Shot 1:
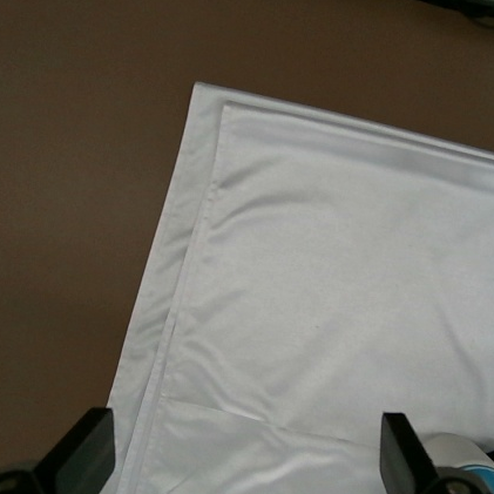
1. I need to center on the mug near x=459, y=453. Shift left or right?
Right.
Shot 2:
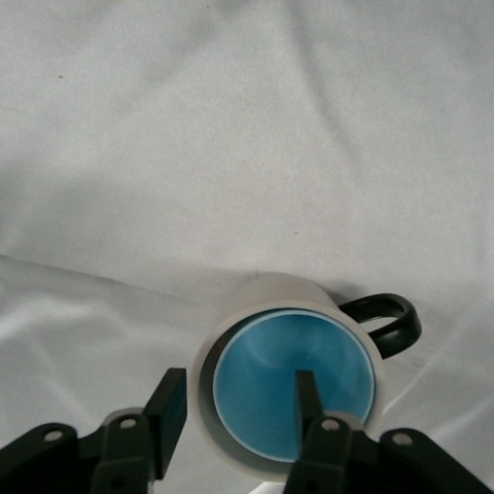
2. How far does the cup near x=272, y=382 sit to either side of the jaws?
Right by 0.015 m.
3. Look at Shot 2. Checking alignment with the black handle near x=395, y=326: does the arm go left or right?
Right.
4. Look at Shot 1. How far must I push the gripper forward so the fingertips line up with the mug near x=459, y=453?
0.278 m.
